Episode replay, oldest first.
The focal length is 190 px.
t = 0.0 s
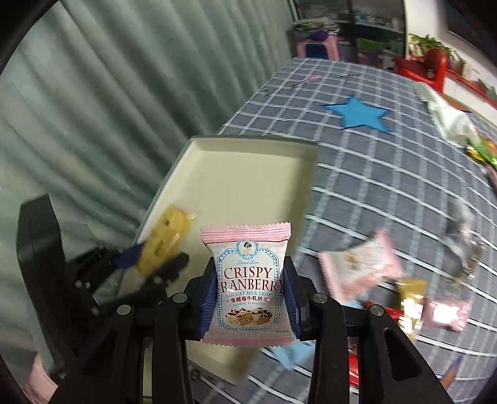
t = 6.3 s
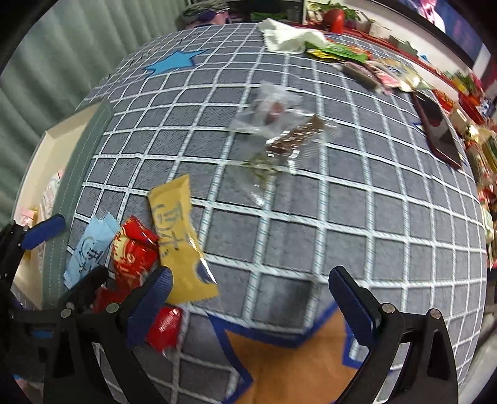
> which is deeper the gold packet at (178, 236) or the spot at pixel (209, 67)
the spot at pixel (209, 67)
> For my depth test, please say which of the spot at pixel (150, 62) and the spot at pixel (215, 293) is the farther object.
the spot at pixel (150, 62)
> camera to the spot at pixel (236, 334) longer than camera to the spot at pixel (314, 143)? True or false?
false
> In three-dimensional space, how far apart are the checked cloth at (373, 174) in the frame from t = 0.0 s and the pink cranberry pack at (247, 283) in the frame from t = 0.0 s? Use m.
0.216 meters
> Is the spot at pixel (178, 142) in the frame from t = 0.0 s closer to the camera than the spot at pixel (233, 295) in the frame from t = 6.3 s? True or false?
false
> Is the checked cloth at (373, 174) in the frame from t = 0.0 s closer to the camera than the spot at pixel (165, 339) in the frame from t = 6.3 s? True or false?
false
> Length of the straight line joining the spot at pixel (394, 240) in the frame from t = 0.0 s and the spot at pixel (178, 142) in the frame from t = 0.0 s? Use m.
0.652 meters
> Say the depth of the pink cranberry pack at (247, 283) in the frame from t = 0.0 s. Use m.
0.102 meters
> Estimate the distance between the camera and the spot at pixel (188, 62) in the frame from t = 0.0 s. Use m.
0.478 meters
